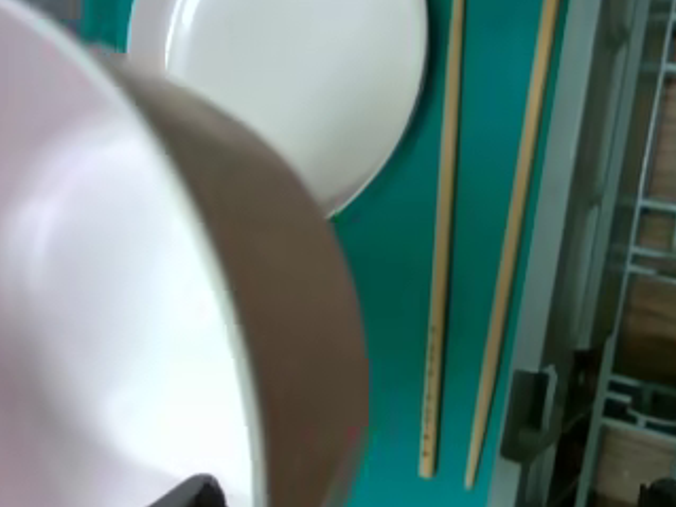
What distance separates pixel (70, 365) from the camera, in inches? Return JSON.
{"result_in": 5.8}
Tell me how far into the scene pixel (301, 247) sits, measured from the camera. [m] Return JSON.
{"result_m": 0.097}
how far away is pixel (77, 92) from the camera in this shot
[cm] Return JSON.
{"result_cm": 12.3}
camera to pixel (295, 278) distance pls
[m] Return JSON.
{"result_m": 0.093}
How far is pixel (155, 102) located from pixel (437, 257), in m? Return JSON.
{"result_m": 0.243}
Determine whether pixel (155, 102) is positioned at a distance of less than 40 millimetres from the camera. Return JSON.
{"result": false}
